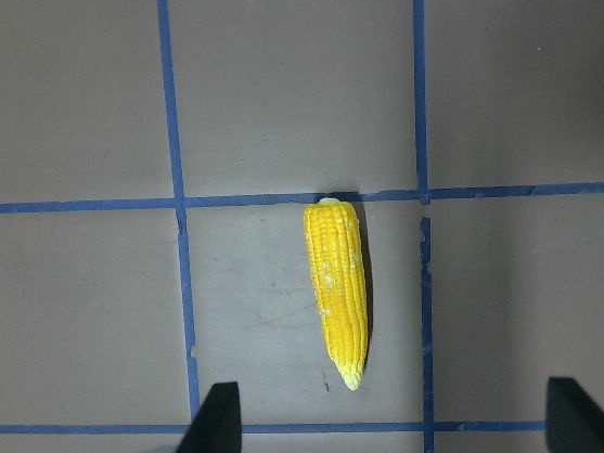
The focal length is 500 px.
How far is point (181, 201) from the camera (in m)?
0.499
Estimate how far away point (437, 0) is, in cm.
46.3
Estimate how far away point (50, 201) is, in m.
0.504
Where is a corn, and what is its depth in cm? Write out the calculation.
Position in the image: (331, 223)
Edge pixels: (328, 198), (351, 389)
Apparent size = sqrt((351 - 328)^2 + (389 - 198)^2) = 192 px
Actual size ≈ 18.6 cm
Depth = focal length * actual size / apparent size = 500 * 18.6 / 192 = 48.4 cm
